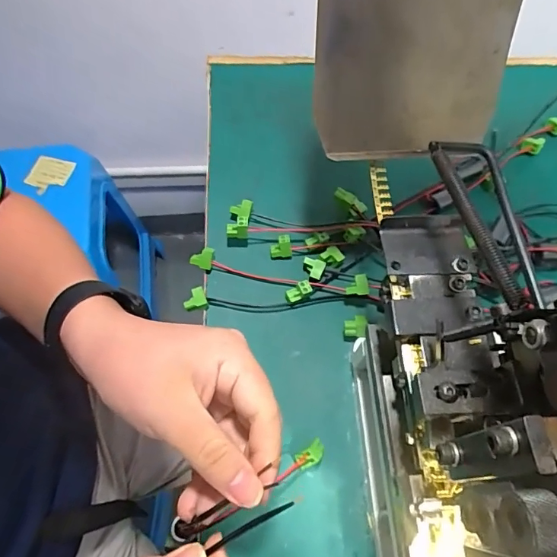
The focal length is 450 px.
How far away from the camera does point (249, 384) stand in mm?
243

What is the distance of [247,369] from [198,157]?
833mm

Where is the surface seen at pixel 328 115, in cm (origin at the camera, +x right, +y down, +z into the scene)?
(3.2, -10.3, 28.5)

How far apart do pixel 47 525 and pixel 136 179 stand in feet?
2.562

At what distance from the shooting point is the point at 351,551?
0.965 ft

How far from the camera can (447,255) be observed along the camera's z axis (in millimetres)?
259

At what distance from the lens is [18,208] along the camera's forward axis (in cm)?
36.4

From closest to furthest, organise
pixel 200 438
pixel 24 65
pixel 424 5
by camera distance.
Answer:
pixel 200 438 → pixel 424 5 → pixel 24 65

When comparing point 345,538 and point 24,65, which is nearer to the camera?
point 345,538

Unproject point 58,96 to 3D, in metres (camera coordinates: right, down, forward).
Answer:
(-0.433, -0.359, 0.886)

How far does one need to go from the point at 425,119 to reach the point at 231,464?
0.779 ft

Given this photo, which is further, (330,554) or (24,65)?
(24,65)

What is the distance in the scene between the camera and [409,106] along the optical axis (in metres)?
0.287

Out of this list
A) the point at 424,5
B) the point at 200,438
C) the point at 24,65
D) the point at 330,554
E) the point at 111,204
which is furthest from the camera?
the point at 111,204

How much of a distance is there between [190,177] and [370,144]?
811mm

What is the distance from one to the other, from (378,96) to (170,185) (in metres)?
0.846

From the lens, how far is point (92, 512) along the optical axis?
17.25 inches

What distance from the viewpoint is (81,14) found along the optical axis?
2.571 feet

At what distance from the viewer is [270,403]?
0.802 feet

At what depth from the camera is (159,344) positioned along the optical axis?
25.2 centimetres

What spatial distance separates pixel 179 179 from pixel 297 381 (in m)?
0.803

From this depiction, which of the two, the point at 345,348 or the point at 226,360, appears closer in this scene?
the point at 226,360

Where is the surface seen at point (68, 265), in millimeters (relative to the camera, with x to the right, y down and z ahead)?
(-155, -10, 332)
